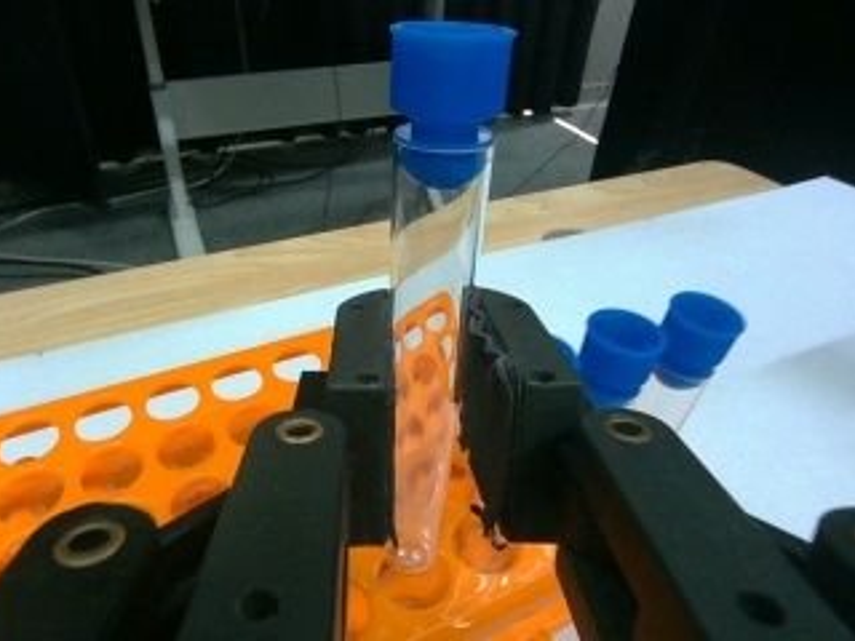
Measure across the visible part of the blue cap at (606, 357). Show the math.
Real size: about 1.5 cm
Endpoints: (581, 357), (655, 357)
Apparent size = 655 - 581 = 74 px
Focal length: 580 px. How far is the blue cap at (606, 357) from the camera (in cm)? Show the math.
Depth = focal length * real size / apparent size = 580 * 1.5 / 74 = 11.8 cm
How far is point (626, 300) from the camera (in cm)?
33.7
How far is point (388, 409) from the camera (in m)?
0.078
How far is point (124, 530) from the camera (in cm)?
6.1
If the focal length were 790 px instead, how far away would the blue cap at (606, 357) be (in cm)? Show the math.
Depth = focal length * real size / apparent size = 790 * 1.5 / 74 = 16.0 cm
